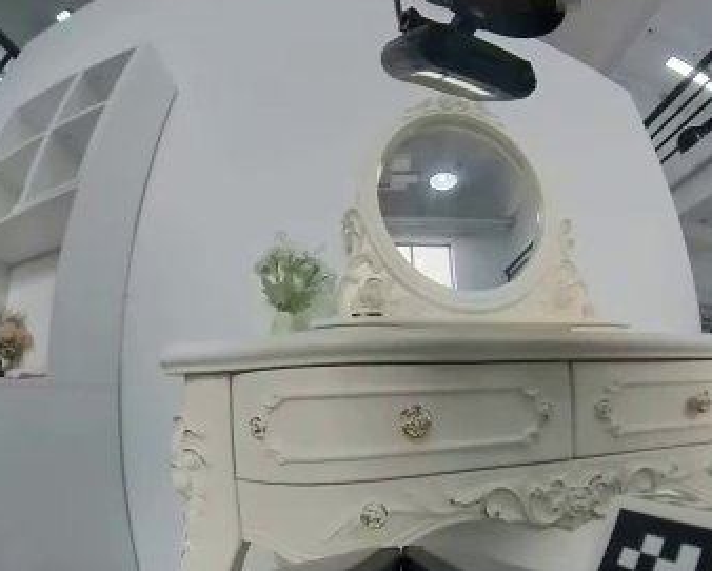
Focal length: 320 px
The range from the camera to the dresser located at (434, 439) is 30 cm.
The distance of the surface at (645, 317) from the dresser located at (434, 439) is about 89 cm.
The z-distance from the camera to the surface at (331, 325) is 64 cm.
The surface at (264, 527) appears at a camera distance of 28 cm.
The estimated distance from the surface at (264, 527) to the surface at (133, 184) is 112 cm.
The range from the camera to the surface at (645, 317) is 73 cm.
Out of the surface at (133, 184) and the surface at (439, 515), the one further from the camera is the surface at (133, 184).
